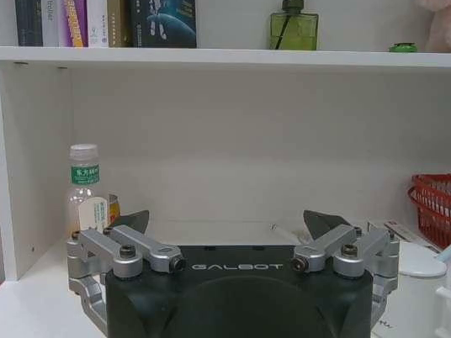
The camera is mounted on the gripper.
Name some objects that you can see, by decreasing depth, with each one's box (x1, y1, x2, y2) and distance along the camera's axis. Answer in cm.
clear plastic bottle: [66, 144, 102, 235], 47.8 cm
small green object: [390, 43, 418, 53], 42.3 cm

